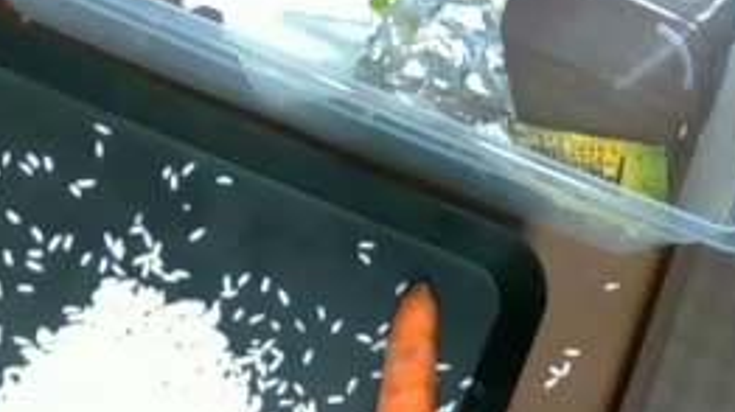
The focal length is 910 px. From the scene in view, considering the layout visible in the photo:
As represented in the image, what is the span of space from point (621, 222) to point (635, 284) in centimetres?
7.6

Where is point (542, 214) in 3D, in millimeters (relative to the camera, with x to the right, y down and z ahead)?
(72, 4, 370)

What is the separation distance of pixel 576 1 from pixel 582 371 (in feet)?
0.536

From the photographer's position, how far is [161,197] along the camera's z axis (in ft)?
1.235

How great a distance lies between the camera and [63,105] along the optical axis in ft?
1.250

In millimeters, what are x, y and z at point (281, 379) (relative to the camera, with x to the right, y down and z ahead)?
(-34, 70, 365)

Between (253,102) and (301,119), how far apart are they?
0.020 metres

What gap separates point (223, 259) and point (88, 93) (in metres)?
0.086

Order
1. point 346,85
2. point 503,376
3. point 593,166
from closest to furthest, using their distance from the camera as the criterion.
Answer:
point 346,85 → point 503,376 → point 593,166

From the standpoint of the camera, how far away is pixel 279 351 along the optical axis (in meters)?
0.367

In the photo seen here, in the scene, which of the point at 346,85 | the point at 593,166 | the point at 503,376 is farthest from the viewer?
the point at 593,166

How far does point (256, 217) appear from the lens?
37.7 centimetres

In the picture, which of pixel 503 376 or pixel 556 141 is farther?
pixel 556 141

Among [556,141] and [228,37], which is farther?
[556,141]

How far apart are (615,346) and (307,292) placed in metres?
0.133

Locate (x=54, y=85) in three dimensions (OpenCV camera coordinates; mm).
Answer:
(-126, -48, 381)

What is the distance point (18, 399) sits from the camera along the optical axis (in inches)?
14.06

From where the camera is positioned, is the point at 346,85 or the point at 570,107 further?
the point at 570,107

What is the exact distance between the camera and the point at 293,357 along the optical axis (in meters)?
0.367

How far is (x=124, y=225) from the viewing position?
14.70 inches

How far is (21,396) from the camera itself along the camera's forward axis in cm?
35.7

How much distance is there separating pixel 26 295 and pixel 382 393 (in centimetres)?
14.6

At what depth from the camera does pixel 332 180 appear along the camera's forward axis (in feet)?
1.236
